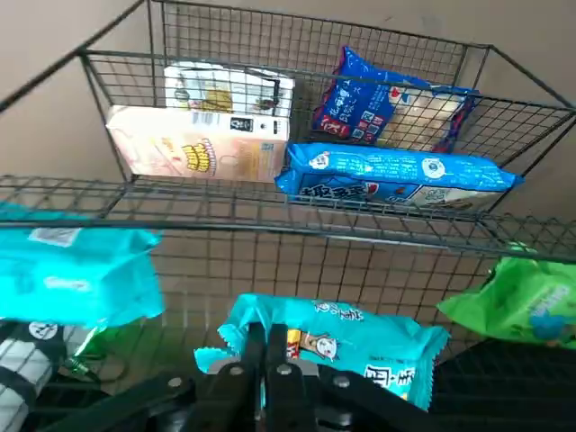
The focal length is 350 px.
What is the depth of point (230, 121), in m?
0.304
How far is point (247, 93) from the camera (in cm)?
42.1
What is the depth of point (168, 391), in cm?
9.8
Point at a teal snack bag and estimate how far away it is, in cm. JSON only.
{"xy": [387, 348], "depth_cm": 14.7}
